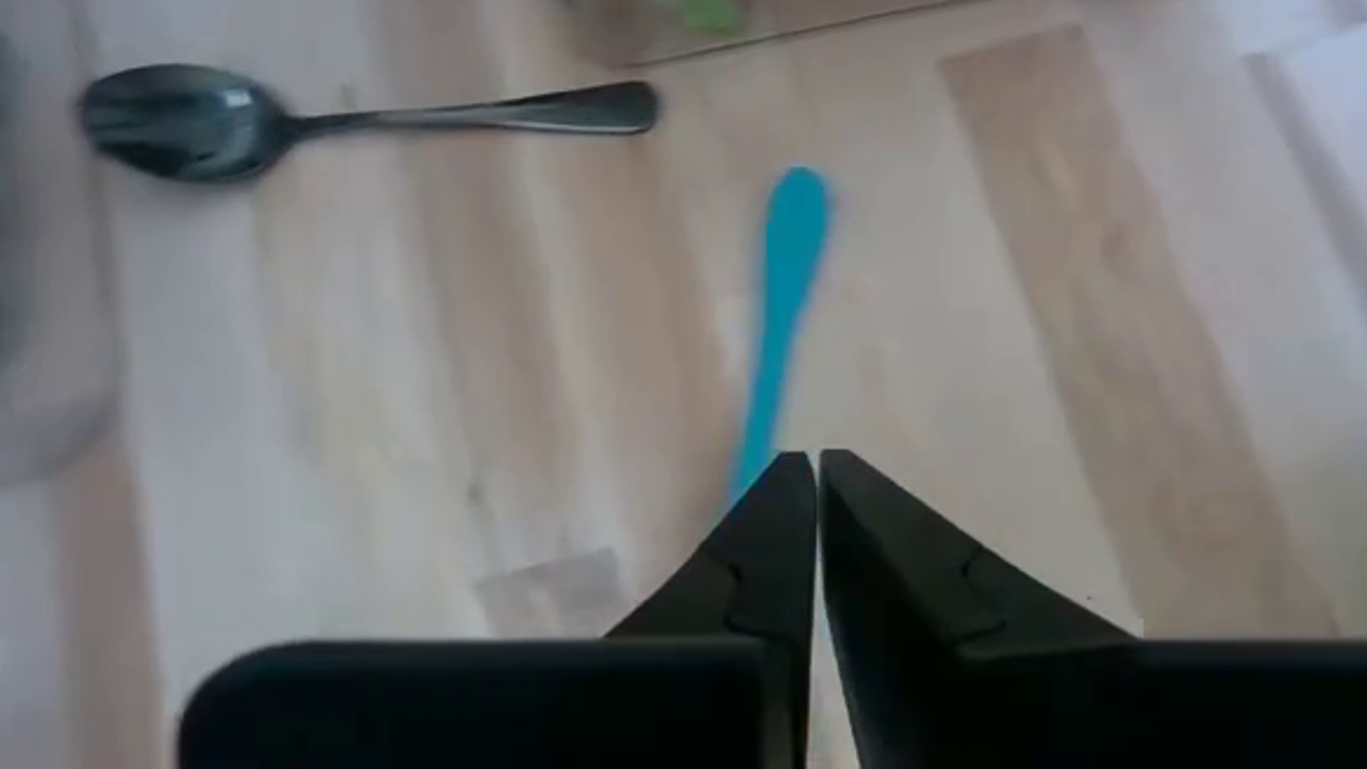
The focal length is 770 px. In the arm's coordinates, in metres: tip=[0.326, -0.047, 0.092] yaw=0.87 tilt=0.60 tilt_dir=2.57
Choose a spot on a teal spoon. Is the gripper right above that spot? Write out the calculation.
Teal spoon: pixel (777, 313)
Where the gripper would land: (827, 514)
Error right in the image ~ -0.013 m
Error up in the image ~ 0.057 m
Image right, in the arm's axes = (cos(yaw), sin(yaw)) = (cos(0.87), sin(0.87)) = (0.645, 0.764)
Image up, in the arm's axes = (-sin(yaw), cos(yaw)) = (-0.764, 0.645)
Move = error right * image right + error up * image up = -0.013 * (0.645, 0.764) + 0.057 * (-0.764, 0.645) = (-0.052, 0.027) m
Goal = tip + move = (0.326, -0.047) + (-0.052, 0.027) = (0.274, -0.020) m
Length of the move = sqrt((-0.052)**2 + 0.027**2) = 0.059 m
Lined up (within 0.02 m)? 0.059 >= 0.02, so no
